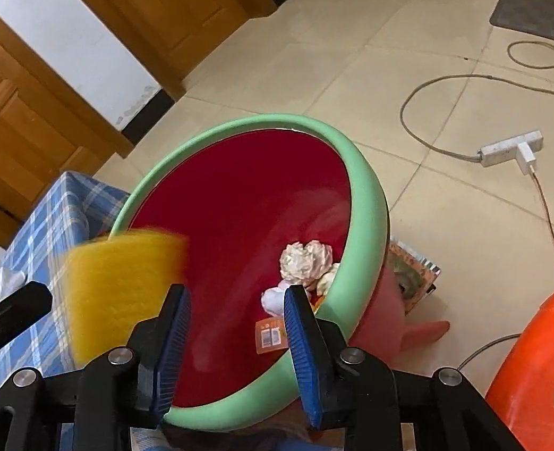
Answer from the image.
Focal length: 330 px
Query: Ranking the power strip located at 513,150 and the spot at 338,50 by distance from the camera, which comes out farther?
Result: the spot at 338,50
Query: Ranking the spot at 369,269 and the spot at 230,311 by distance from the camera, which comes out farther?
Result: the spot at 230,311
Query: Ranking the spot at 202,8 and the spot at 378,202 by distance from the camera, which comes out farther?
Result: the spot at 202,8
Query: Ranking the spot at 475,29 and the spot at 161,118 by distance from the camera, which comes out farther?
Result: the spot at 161,118
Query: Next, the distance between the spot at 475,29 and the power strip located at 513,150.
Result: 66.3 cm
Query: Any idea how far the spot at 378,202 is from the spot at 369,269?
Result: 3.8 cm
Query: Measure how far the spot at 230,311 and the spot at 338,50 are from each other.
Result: 125.5 cm
